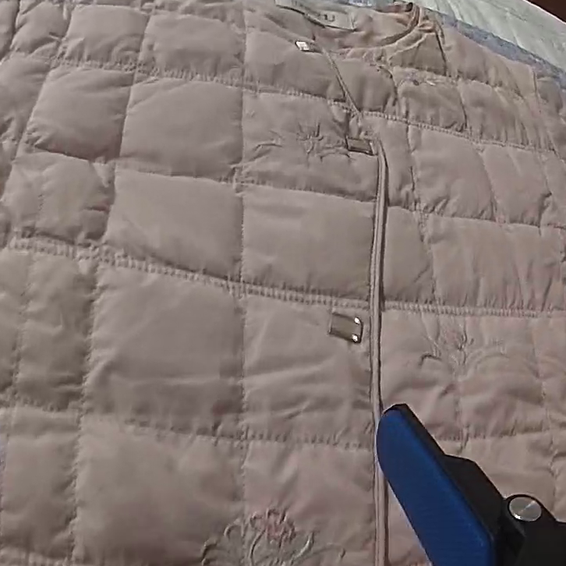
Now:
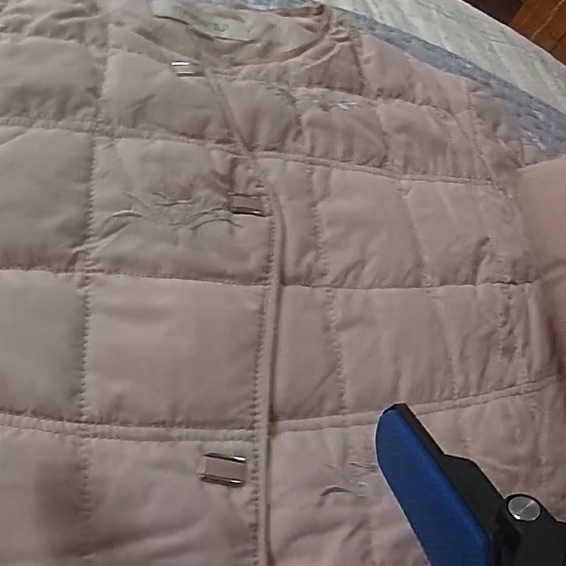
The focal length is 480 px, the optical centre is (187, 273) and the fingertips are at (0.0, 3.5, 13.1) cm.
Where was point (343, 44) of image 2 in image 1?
[429, 35]
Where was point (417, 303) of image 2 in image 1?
[491, 232]
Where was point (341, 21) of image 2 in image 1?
[426, 16]
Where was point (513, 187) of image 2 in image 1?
out of view
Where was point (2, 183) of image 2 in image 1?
[173, 115]
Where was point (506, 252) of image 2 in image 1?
out of view
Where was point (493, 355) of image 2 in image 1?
[555, 281]
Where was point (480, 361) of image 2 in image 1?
[544, 284]
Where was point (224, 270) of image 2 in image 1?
[345, 188]
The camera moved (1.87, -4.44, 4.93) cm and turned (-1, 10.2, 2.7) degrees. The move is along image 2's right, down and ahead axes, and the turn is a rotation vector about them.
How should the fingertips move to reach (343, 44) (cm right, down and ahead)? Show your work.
Same point in image 1: (429, 35)
Lens distortion: too large to triangulate
Estimated depth ≈ 25.2 cm
Right of the camera ≈ 9.3 cm
Down from the camera ≈ -13.7 cm
Offset = (right, down, depth) - fingertips = (9.3, -13.7, 25.2) - (0.0, 3.5, 13.1) = (9.3, -17.2, 12.1) cm
If I closed now, would that point be between the fingertips? no
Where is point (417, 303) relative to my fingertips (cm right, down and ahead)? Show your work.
Same point in image 1: (491, 232)
Lens distortion: too large to triangulate
Estimated depth ≈ 18.4 cm
Right of the camera ≈ 9.6 cm
Down from the camera ≈ 1.3 cm
Offset = (right, down, depth) - fingertips = (9.6, 1.3, 18.4) - (0.0, 3.5, 13.1) = (9.6, -2.2, 5.3) cm
If I closed now, would that point be between the fingertips? no
